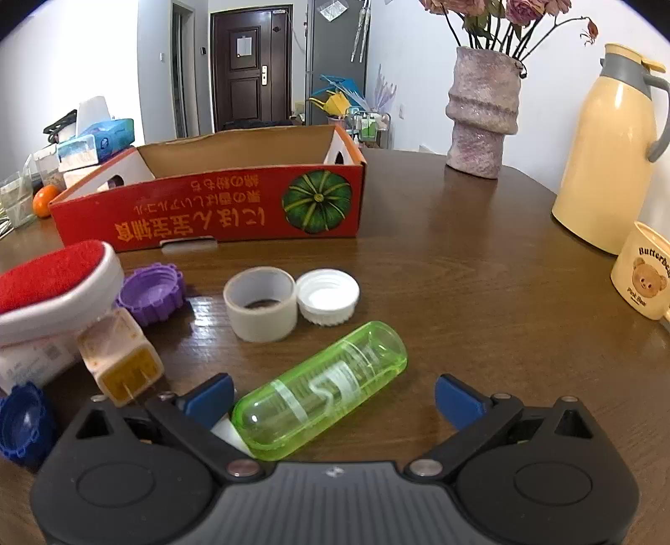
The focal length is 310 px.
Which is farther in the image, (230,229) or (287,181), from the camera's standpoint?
(230,229)

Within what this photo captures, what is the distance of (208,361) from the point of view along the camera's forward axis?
0.17m

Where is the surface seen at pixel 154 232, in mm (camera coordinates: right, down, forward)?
(-172, -66, 254)

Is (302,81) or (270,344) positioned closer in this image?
(270,344)

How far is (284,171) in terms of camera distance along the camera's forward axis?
0.762 feet

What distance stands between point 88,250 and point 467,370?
0.747 ft

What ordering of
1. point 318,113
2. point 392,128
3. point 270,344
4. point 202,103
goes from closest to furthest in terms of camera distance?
point 270,344 → point 392,128 → point 318,113 → point 202,103

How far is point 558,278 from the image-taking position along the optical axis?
256mm

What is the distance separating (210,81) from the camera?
3.39 meters

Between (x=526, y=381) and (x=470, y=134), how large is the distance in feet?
1.52

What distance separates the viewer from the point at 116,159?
1.072ft

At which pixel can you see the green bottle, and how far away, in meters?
(320, 388), 0.132 meters

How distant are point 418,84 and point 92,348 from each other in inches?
68.86

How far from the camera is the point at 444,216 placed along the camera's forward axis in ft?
1.10

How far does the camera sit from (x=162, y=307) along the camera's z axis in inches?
7.19

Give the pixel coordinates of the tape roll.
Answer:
(261, 309)

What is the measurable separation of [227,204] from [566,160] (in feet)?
2.30

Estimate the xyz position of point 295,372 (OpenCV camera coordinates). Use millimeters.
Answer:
(-18, 31, 139)

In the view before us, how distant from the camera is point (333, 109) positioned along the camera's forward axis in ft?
7.38
